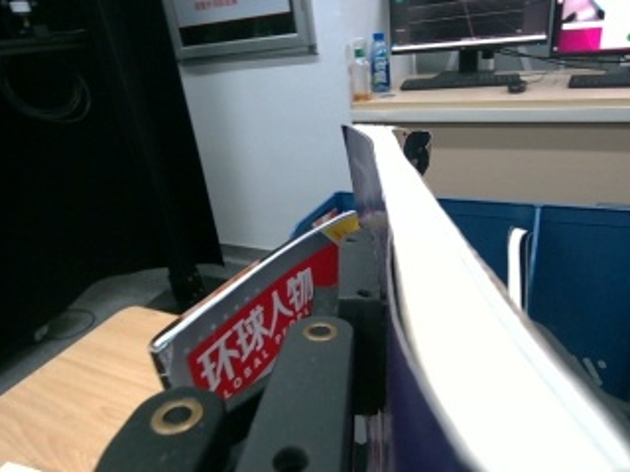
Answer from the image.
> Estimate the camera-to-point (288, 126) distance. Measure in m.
The z-distance from the camera to point (288, 126) is 1.65 m.
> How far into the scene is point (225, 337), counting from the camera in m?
In camera coordinates, point (225, 337) has a depth of 0.25 m.
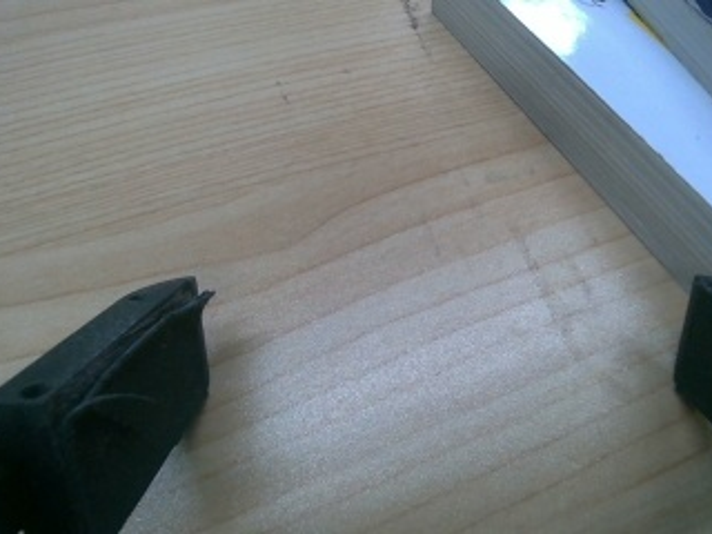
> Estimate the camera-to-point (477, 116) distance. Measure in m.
The z-distance from the camera to point (477, 116) is 0.13 m.
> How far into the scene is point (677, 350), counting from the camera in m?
In camera coordinates, point (677, 350) has a depth of 0.09 m.
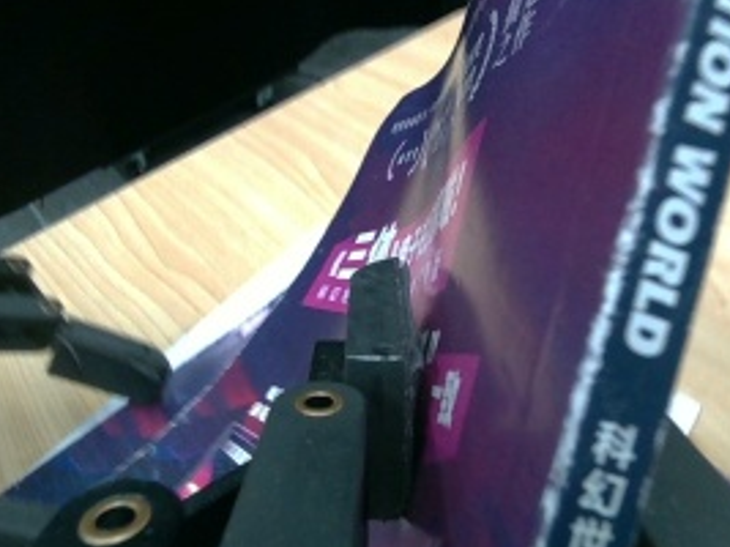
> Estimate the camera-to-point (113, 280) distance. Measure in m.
The z-distance from the camera to point (113, 280) is 0.33 m.
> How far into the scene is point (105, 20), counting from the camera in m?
In camera coordinates, point (105, 20) has a depth of 1.19 m.
